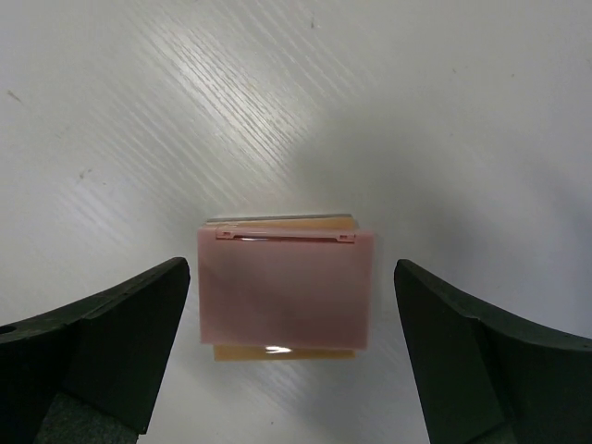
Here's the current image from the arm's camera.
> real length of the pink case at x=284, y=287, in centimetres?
Around 7.1 centimetres
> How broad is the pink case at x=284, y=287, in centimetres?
Around 5.0 centimetres
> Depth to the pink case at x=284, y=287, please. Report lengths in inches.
Around 5.9 inches
